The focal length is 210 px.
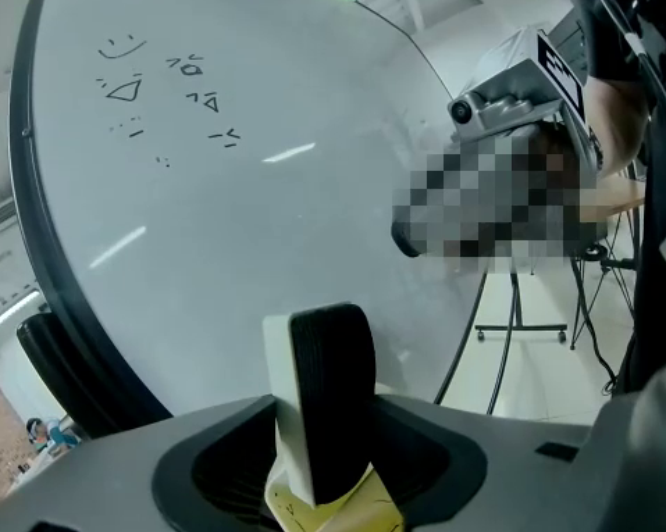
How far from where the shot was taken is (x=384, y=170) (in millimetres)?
235

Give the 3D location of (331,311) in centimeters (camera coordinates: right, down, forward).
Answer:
(-0.1, 2.3, 10.3)

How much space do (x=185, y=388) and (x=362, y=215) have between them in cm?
18.9

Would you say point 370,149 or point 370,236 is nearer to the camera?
point 370,236

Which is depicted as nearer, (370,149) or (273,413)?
(273,413)

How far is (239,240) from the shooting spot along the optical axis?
12.2 centimetres

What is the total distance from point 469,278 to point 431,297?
18.1 centimetres

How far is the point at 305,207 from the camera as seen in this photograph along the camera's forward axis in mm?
156

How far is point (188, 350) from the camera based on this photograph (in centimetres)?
9.2

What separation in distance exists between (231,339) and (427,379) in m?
0.241

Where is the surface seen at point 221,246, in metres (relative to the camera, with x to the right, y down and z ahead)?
(-0.065, -0.012, 0.114)

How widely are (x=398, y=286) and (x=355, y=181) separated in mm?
114

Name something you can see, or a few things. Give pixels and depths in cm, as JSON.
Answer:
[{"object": "eraser", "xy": [323, 389], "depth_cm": 9.0}]

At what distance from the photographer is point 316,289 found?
0.150 m

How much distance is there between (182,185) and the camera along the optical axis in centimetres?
10.4

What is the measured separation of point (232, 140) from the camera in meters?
0.128

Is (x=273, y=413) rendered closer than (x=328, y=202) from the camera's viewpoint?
Yes

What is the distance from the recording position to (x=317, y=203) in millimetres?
164
